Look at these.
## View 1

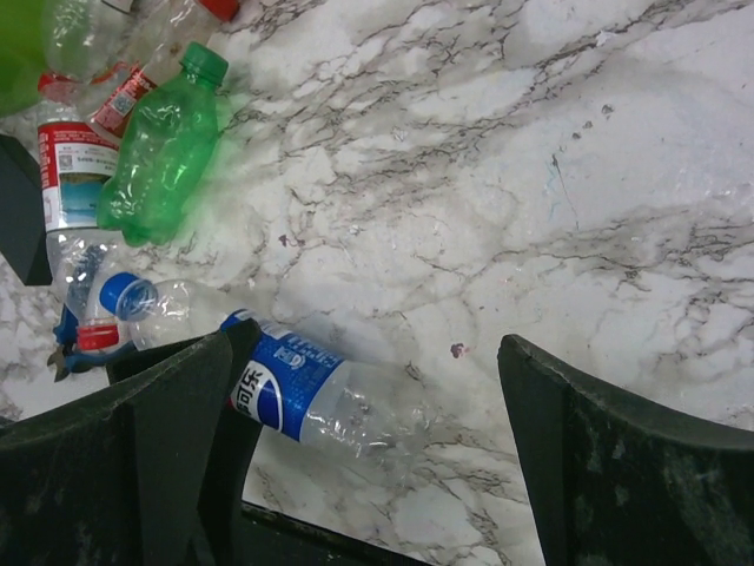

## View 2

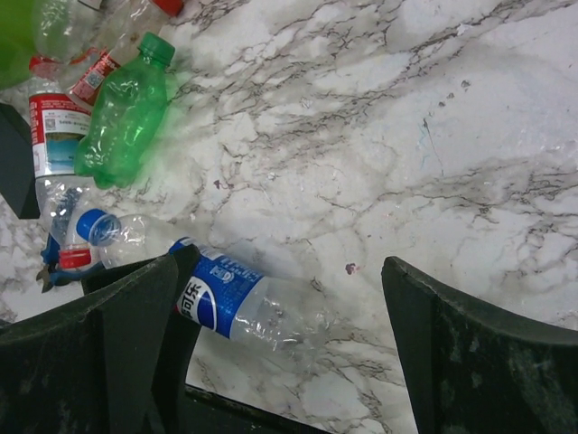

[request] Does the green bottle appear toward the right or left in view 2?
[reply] left
